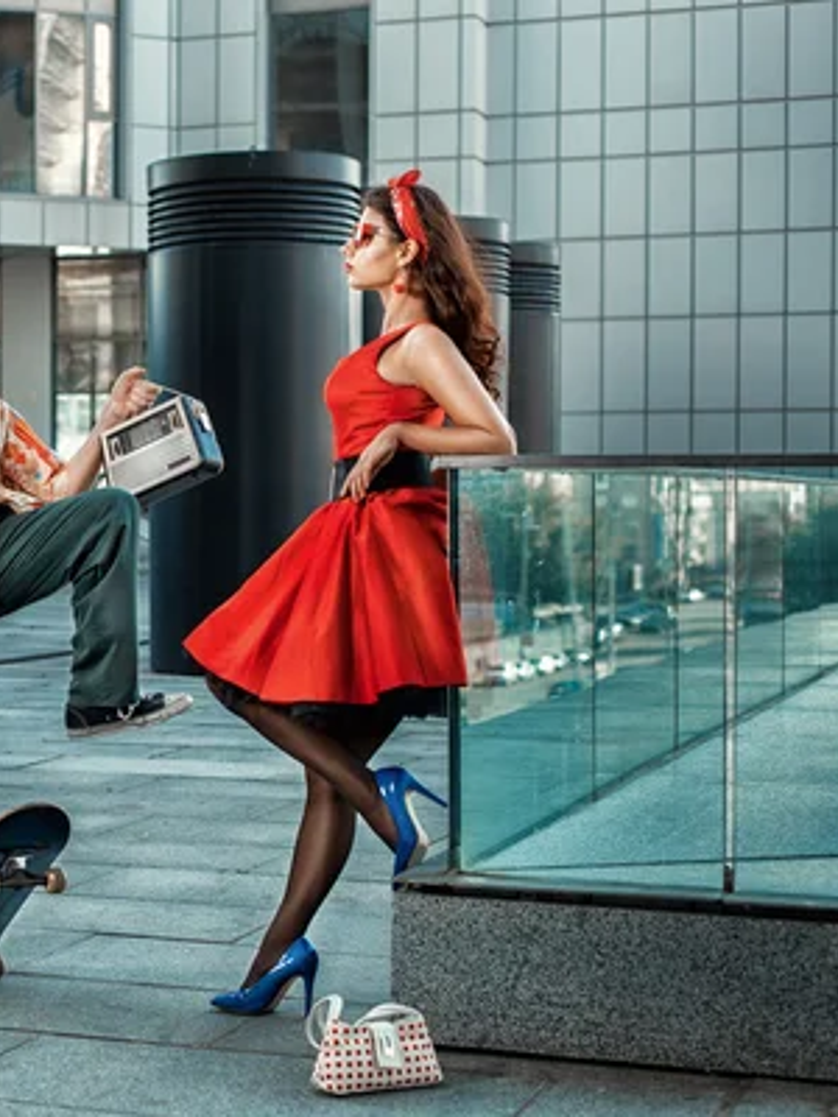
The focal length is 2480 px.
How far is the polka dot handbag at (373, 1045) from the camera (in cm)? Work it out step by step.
Opposite edges: (309, 1044), (434, 1044)
True size: about 26.2 cm
Size in pixels = 434 - 309 = 125 px
Distance = focal length * true size / size in pixels = 2480 * 26.2 / 125 = 519.8 cm
